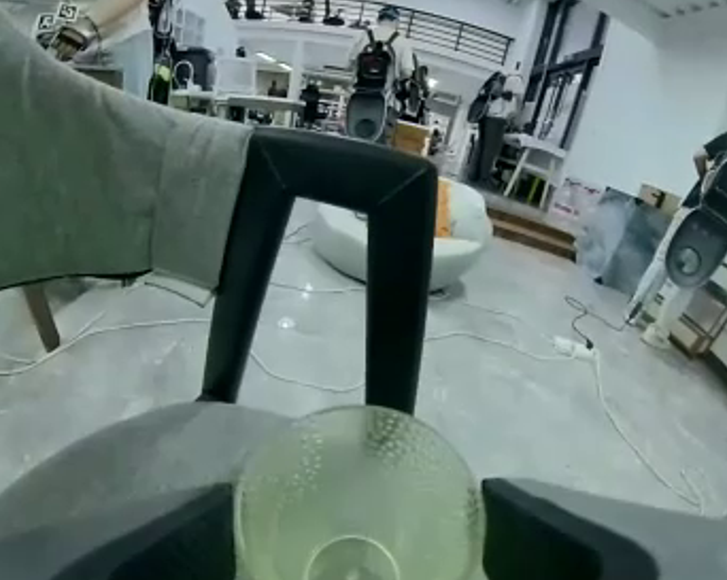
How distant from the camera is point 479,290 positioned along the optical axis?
5.598ft

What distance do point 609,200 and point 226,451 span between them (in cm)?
374.0

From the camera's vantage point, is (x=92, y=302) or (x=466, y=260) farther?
(x=466, y=260)

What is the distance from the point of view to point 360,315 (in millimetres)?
1218

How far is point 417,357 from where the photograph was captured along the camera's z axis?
0.204 m

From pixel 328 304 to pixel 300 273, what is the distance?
0.271 m

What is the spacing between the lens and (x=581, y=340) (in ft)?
4.807

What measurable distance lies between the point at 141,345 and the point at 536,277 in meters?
2.379

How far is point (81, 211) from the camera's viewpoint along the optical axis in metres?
0.172

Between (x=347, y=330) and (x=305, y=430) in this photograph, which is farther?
(x=347, y=330)

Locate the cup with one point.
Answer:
(364, 527)

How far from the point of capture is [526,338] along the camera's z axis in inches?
53.02

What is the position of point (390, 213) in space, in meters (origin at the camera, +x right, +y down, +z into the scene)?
(0.014, -0.041, 0.170)

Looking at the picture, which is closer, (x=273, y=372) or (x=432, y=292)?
(x=273, y=372)

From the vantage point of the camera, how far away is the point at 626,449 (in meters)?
0.832

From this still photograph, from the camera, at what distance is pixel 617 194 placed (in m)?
2.635

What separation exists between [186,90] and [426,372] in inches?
148.07

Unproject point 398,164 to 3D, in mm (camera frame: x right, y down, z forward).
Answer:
(18, -64, 160)
